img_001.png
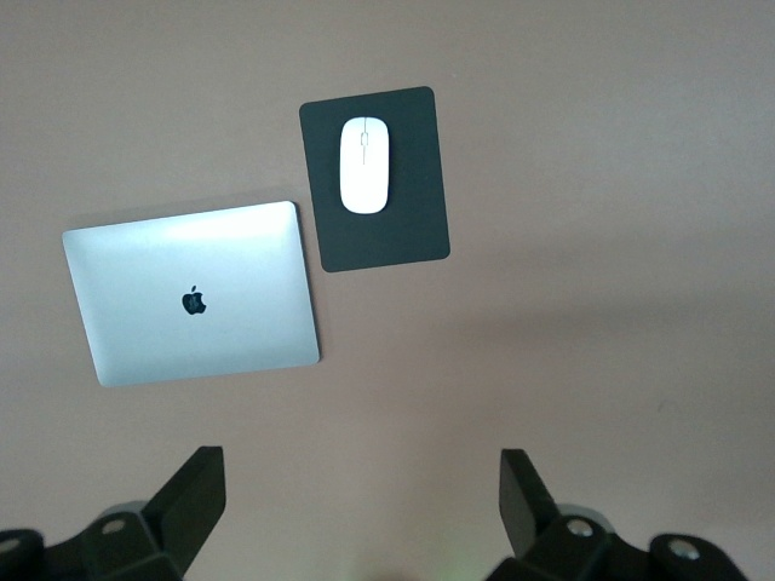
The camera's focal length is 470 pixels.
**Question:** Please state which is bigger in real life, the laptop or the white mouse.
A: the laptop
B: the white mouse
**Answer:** A

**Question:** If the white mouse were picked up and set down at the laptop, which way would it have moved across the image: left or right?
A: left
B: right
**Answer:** A

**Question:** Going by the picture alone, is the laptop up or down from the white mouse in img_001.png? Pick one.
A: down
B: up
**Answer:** A

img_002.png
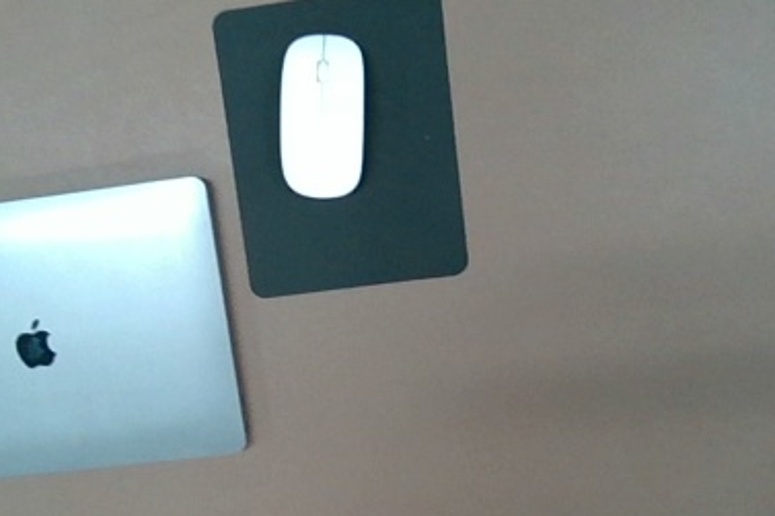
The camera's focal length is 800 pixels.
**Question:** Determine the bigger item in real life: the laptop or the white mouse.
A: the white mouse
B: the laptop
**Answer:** B

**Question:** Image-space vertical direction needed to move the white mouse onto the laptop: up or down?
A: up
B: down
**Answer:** B

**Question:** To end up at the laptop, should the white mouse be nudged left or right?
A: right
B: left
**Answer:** B

